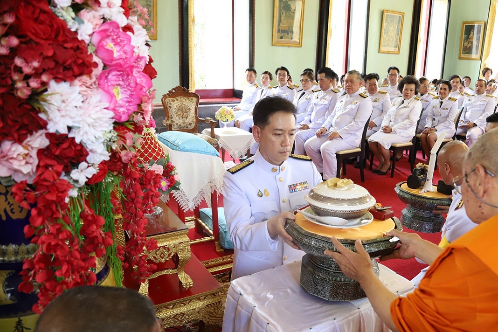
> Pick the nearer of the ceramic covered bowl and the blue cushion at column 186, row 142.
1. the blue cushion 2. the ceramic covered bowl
2
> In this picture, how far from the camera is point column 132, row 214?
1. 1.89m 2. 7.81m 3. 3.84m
1
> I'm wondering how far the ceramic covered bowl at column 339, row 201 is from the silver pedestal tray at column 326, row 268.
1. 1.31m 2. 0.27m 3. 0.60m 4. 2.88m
2
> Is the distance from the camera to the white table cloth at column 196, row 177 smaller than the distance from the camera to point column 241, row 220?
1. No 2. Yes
1
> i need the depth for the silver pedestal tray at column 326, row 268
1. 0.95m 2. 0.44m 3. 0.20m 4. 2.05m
4
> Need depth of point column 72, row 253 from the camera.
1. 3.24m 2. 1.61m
2
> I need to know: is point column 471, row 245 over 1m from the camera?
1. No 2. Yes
2
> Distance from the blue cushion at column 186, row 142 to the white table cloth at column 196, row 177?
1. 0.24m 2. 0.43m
1
